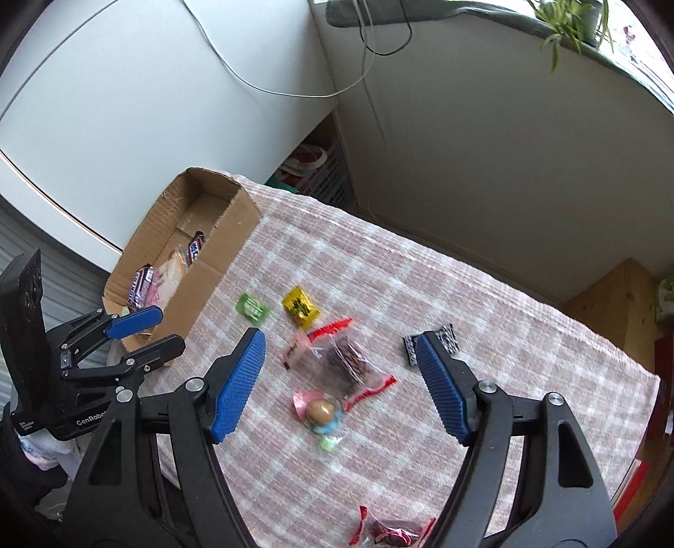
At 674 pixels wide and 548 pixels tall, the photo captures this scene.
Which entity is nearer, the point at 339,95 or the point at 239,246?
the point at 239,246

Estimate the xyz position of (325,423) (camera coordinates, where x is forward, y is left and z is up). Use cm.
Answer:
(21.0, 1.2, -14.6)

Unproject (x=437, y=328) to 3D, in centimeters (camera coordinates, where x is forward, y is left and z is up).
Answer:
(23.7, -9.7, -6.0)

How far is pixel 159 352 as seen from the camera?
0.151m

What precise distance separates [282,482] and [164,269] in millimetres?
305

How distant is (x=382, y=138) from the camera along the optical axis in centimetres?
65.7

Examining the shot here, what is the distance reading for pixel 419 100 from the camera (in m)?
0.481

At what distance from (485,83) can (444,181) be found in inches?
13.27

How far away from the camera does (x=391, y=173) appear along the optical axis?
76.6cm

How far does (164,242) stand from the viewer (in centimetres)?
36.6

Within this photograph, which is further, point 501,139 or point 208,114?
point 501,139

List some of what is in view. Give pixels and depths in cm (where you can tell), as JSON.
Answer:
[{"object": "round chocolate", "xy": [319, 411], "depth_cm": 21.3}, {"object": "dark snack", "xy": [346, 358], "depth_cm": 22.1}, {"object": "red-wrapped snack", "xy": [391, 529]}]

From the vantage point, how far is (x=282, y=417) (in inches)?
9.11

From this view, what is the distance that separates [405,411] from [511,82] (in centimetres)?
55.5

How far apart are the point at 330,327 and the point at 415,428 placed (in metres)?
0.131

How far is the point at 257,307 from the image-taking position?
0.283 metres

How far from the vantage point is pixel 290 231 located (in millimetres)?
319

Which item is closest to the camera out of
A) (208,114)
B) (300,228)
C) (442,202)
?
(300,228)
